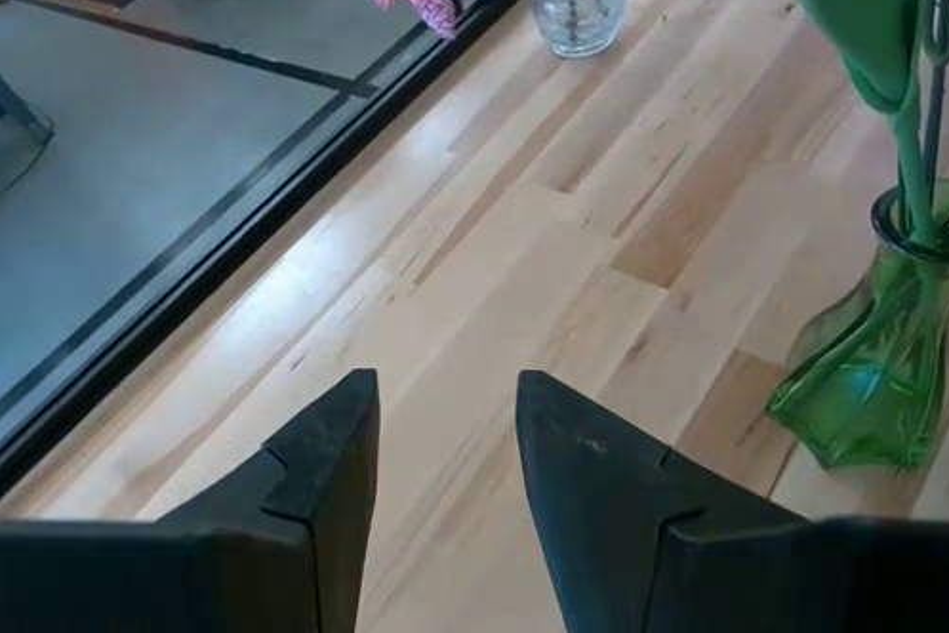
How far forward is the green vase at pixel (862, 389), measured from the fingertips along where the gripper points? Give it in mm. Answer: ~123 mm.
Is the green vase at pixel (862, 389) leftward or rightward of the gripper? Answer: Right.
